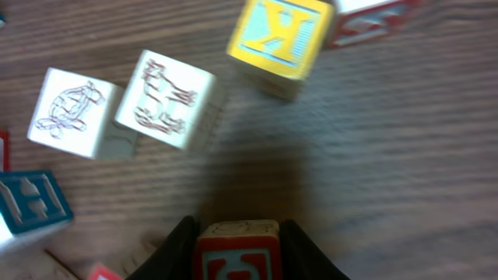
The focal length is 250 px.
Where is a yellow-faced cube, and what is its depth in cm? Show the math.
Location: (282, 26)
Endpoints: (238, 23), (315, 55)
Size in pixels = √((315 − 238)² + (55 − 23)²) = 83 px
Physical size ≈ 3.0 cm
Depth = focal length × physical size ÷ size in pixels = 250 × 3.0 ÷ 83 = 9.0 cm
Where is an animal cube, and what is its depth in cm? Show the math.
Location: (73, 127)
Endpoints: (77, 154), (99, 79)
Size in pixels = √((99 − 77)² + (154 − 79)²) = 78 px
Physical size ≈ 3.0 cm
Depth = focal length × physical size ÷ size in pixels = 250 × 3.0 ÷ 78 = 9.6 cm
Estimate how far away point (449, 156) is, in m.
0.108
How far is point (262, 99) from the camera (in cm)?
11.9
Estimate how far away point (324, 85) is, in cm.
11.7
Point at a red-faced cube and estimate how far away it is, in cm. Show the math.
Location: (237, 246)
Endpoints: (195, 250), (279, 250)
Size in pixels = 279 − 195 = 84 px
Physical size ≈ 2.5 cm
Depth = focal length × physical size ÷ size in pixels = 250 × 2.5 ÷ 84 = 7.4 cm
